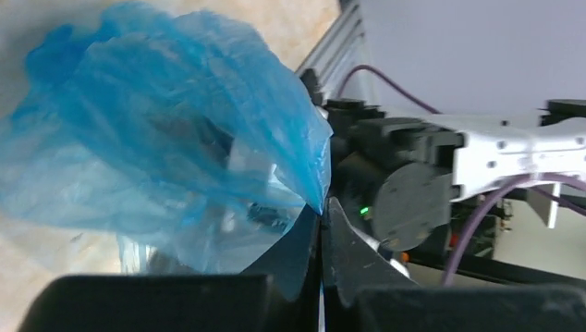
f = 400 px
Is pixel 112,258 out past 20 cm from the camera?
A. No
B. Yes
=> B. Yes
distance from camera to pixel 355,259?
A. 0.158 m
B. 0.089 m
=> B. 0.089 m
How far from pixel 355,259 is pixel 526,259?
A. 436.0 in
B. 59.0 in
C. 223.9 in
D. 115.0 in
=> C. 223.9 in
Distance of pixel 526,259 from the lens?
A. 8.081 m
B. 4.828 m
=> B. 4.828 m
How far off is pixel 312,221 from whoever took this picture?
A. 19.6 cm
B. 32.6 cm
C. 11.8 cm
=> C. 11.8 cm
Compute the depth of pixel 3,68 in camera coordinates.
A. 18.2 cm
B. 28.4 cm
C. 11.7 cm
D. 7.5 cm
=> B. 28.4 cm
